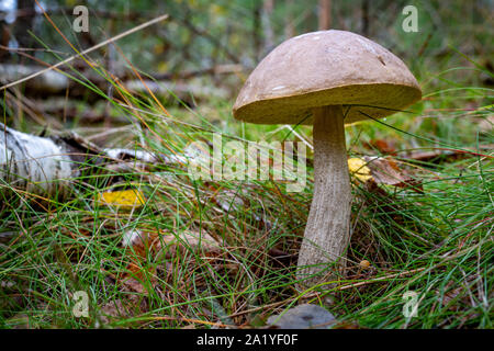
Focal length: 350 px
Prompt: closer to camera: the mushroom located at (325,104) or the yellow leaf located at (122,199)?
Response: mushroom

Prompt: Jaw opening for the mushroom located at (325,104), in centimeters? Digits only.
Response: 10.0

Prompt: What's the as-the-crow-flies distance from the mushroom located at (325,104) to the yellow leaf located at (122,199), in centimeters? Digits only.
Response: 15.9

